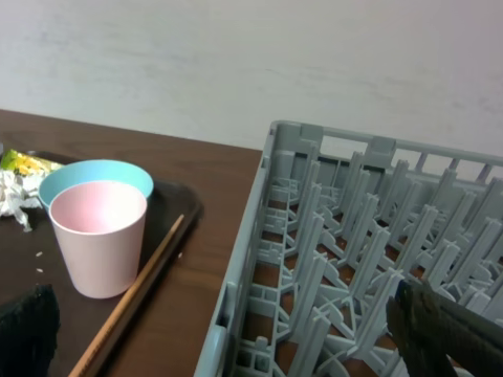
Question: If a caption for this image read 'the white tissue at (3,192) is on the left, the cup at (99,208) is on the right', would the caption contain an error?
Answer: no

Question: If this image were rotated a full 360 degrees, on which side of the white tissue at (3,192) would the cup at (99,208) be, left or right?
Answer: right

